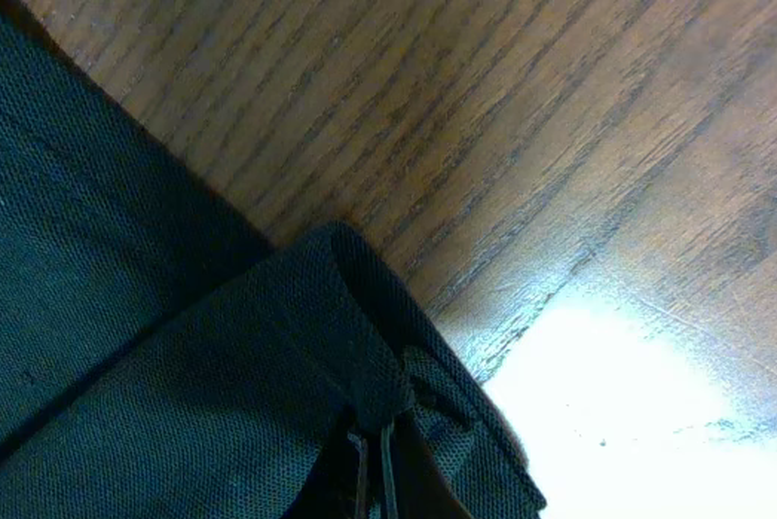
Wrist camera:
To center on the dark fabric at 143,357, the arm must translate left.
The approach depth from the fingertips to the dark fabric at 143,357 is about 17 mm.
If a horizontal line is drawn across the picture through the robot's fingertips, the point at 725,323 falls above it.
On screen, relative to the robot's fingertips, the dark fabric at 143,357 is higher.
